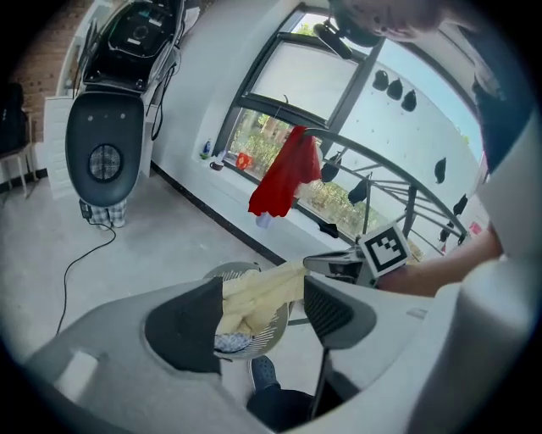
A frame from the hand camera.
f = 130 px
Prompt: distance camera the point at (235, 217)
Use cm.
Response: 98cm.

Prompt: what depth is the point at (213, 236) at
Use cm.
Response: 93cm.

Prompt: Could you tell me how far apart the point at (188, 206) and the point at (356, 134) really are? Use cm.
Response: 155cm.

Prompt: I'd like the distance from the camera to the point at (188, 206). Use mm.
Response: 1055mm.

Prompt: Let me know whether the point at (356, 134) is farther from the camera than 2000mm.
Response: No.

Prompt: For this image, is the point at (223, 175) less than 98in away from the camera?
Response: Yes.

